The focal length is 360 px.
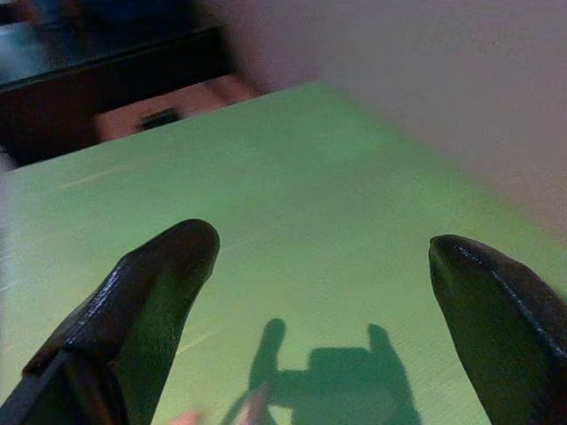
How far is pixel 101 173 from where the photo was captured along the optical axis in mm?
398

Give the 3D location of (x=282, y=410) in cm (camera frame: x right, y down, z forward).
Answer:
(-0.3, 12.1, 22.2)

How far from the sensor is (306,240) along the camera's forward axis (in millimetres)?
315

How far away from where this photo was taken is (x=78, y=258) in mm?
314

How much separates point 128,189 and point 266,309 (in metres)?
0.21

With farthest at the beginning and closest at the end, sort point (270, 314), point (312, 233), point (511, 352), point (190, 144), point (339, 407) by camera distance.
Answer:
point (190, 144) → point (312, 233) → point (270, 314) → point (339, 407) → point (511, 352)

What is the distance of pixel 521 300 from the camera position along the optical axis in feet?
0.21

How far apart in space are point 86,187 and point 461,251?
0.40 meters

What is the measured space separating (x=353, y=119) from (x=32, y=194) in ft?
1.23

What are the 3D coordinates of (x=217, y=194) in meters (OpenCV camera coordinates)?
(-0.071, -0.022, 0.363)

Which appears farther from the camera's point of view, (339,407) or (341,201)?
(341,201)

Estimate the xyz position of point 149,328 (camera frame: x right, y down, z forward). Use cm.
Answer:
(-2.6, 2.1, 6.6)

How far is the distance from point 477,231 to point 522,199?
6.4 centimetres

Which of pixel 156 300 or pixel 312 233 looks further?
pixel 312 233

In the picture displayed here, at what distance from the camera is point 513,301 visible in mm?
66

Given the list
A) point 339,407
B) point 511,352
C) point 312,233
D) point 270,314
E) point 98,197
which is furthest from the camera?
point 98,197

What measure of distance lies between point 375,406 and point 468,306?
6.75 inches

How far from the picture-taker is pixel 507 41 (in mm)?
281

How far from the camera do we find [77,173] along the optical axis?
0.40 meters

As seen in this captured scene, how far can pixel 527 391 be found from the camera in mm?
63

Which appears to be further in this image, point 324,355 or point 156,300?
point 324,355

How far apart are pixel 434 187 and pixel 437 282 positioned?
280mm

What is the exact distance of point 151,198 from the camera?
1.198 ft
